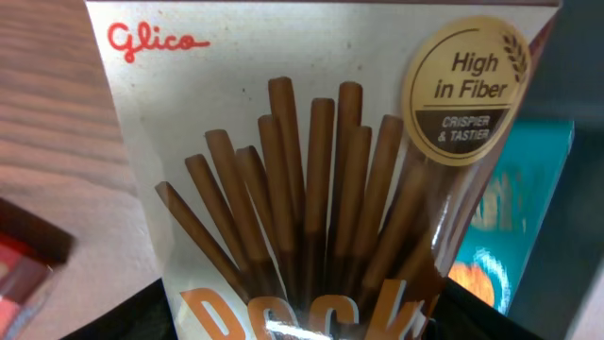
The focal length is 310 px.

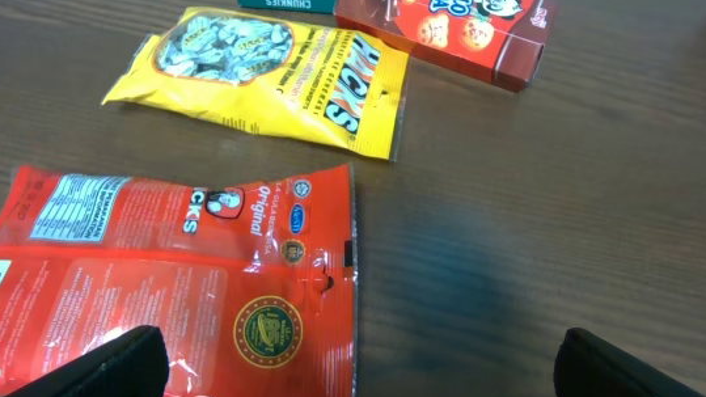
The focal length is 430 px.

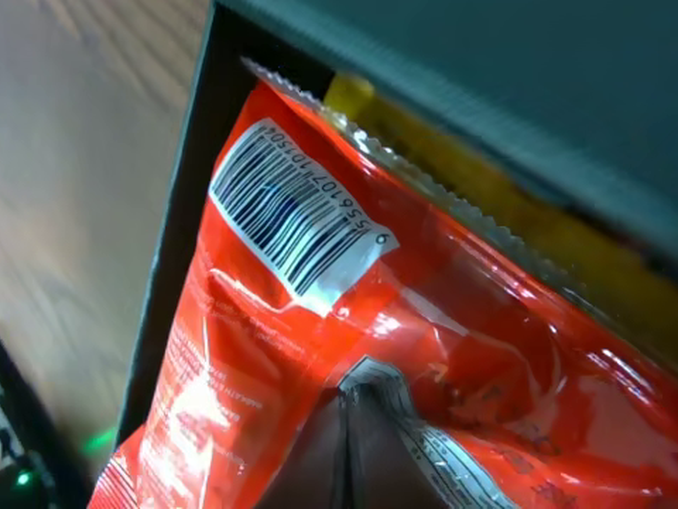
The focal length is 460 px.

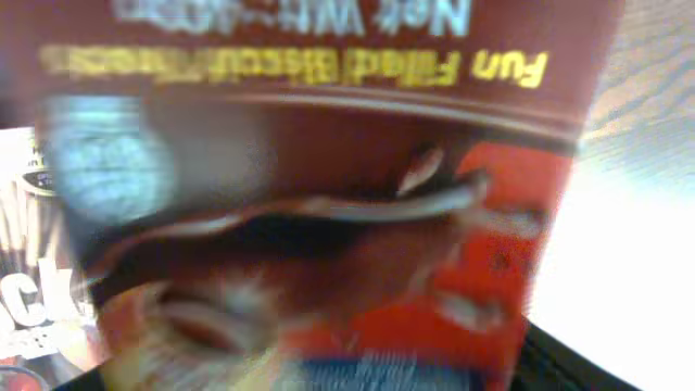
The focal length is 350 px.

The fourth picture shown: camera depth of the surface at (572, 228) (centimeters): 28
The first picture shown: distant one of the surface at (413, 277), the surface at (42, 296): surface at (42, 296)
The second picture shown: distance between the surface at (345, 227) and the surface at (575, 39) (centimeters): 27
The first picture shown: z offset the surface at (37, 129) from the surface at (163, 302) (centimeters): 11
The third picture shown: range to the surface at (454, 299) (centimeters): 8
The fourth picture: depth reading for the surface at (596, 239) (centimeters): 29
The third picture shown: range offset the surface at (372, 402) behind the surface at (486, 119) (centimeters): 2
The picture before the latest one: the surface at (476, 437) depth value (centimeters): 9
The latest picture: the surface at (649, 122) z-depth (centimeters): 28
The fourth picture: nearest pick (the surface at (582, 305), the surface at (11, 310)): surface at (11, 310)
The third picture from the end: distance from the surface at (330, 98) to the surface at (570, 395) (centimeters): 19
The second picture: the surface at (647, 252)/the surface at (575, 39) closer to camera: surface at (647, 252)
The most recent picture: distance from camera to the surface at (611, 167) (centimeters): 28
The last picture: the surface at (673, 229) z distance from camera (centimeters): 32
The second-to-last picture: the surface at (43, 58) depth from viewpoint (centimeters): 32
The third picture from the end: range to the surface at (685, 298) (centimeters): 21
